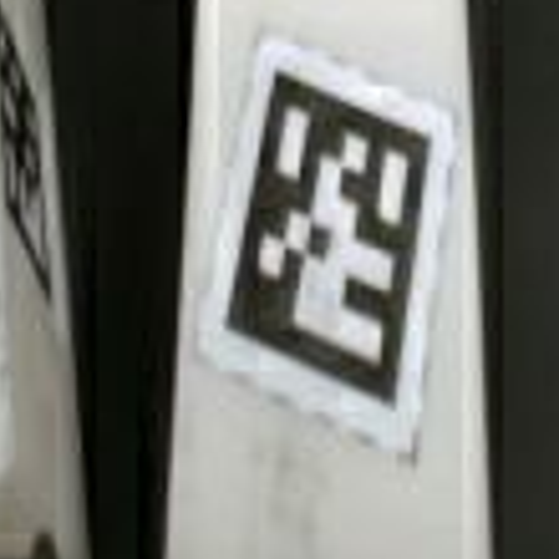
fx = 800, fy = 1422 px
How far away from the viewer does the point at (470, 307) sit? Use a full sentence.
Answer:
The point at (470, 307) appears at a camera distance of 89 mm.
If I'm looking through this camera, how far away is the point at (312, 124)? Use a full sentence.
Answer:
From the look of it, the point at (312, 124) is 95 mm from the camera.
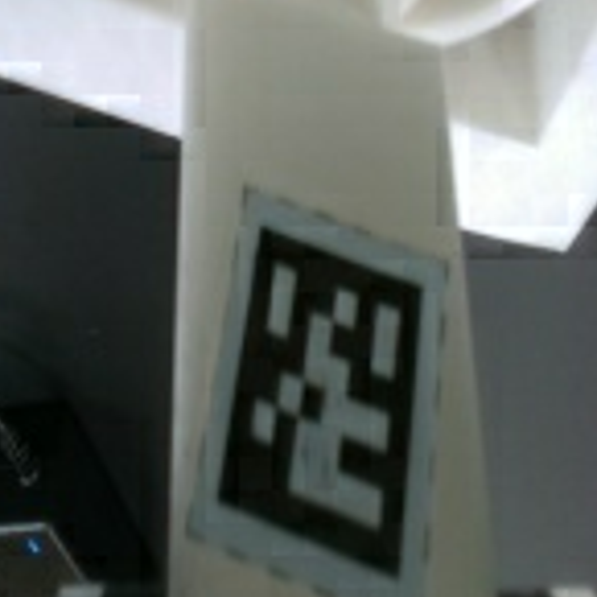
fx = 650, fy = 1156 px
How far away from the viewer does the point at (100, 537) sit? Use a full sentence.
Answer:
The point at (100, 537) appears at a camera distance of 289 mm.
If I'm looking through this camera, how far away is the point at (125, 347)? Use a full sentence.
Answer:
From the look of it, the point at (125, 347) is 248 mm from the camera.
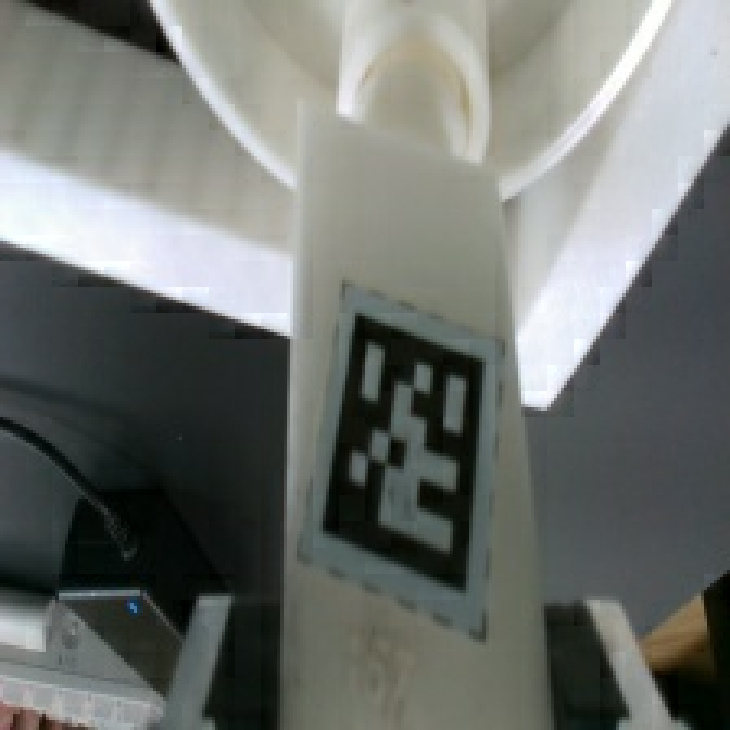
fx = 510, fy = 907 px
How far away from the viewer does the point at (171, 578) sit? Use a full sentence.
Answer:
The point at (171, 578) appears at a camera distance of 267 mm.
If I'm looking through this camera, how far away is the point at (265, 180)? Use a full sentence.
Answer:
From the look of it, the point at (265, 180) is 136 mm from the camera.
